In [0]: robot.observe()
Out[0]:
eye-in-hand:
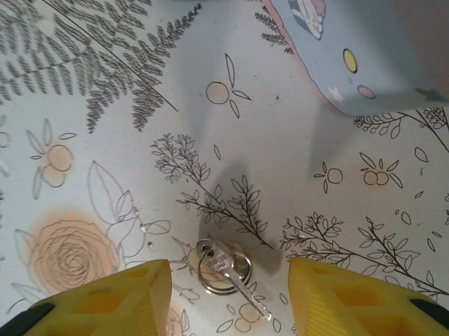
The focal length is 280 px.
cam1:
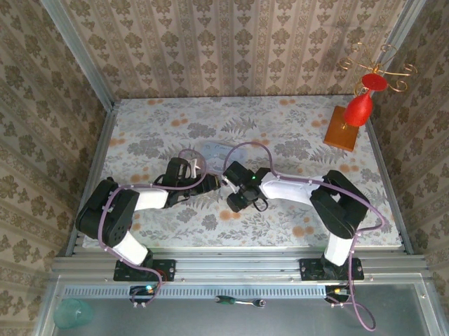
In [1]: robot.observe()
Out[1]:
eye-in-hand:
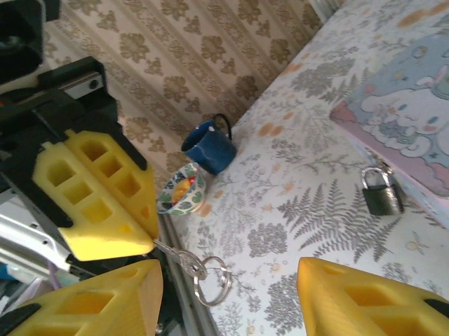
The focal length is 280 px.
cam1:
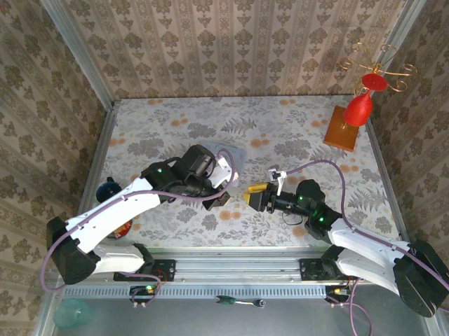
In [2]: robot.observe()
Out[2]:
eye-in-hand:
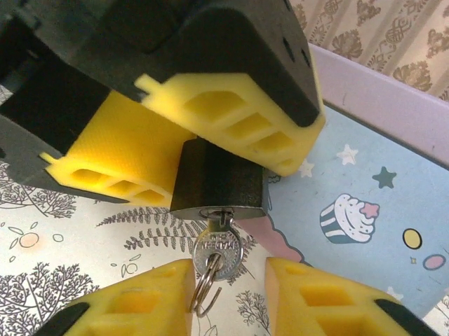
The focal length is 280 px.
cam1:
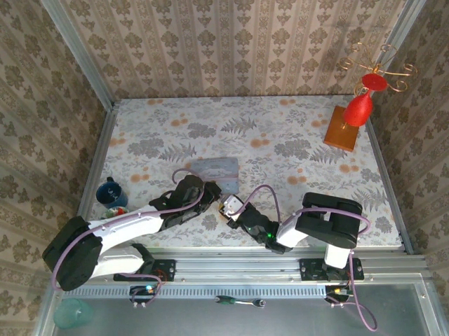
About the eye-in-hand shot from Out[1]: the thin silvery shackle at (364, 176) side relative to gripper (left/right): right
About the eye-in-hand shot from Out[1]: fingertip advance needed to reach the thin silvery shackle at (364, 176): 17.1 cm
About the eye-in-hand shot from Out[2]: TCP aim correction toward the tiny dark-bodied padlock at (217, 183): left 0.4 cm, then up 3.1 cm
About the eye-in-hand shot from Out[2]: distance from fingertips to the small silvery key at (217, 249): 1.1 cm
